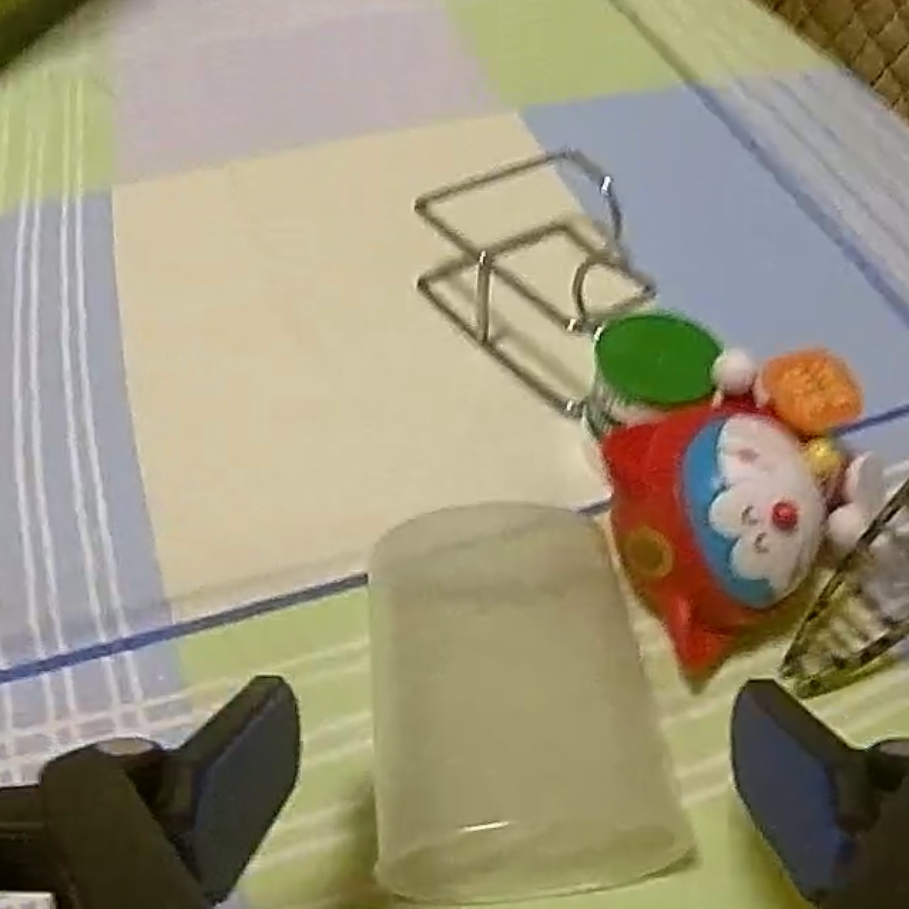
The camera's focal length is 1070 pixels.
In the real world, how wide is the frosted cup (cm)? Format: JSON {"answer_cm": 5.4}
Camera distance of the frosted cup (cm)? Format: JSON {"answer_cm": 20.1}
